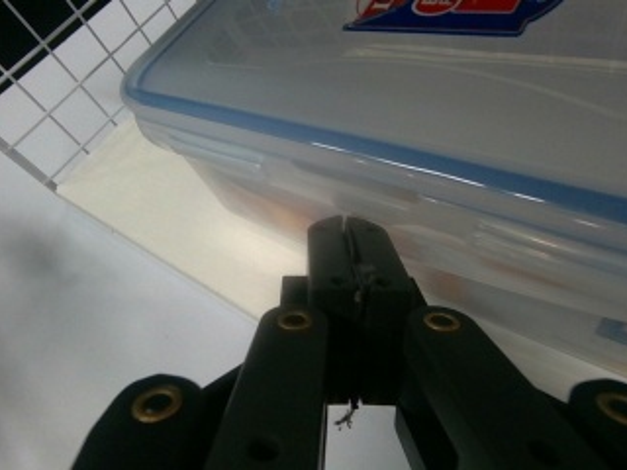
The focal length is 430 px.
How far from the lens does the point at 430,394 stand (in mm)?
65

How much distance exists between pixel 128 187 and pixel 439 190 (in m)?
0.18

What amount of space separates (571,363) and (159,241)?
16.0cm

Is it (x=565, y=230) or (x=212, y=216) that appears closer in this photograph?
(x=565, y=230)

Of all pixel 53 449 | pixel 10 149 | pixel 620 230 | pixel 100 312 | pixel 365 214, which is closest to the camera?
pixel 620 230

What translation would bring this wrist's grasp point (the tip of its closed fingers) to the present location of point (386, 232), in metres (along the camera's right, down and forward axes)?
(0.011, -0.007, -0.017)

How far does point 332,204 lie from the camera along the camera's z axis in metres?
0.10

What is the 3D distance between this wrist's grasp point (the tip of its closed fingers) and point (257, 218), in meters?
0.07

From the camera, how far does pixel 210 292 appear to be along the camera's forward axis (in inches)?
7.19

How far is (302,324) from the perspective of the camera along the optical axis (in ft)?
0.23

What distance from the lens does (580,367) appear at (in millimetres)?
103

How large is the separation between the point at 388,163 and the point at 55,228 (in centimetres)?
22.5

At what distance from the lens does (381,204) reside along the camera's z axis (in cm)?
8.7

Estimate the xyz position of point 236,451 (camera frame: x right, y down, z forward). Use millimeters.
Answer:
(-9, 25, 48)

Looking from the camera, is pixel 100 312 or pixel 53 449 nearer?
pixel 53 449

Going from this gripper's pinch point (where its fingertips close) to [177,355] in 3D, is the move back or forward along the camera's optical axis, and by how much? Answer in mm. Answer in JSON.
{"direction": "forward", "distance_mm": 57}

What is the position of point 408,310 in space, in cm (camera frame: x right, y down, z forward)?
(1.7, 1.4, 7.8)

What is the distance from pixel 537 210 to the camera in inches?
3.07

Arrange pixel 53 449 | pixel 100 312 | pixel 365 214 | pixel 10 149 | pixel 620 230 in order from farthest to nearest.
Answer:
pixel 10 149 → pixel 100 312 → pixel 53 449 → pixel 365 214 → pixel 620 230

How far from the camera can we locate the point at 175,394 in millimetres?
60

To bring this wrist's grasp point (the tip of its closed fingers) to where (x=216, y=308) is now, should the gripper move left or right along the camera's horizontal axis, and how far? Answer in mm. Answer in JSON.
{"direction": "left", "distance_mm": 46}

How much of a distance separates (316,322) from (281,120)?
58mm

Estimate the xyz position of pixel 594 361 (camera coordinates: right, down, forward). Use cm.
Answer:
(6.5, 2.9, 10.0)

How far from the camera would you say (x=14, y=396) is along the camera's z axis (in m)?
0.18

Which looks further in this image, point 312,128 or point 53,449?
point 53,449

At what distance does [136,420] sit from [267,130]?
2.89 inches
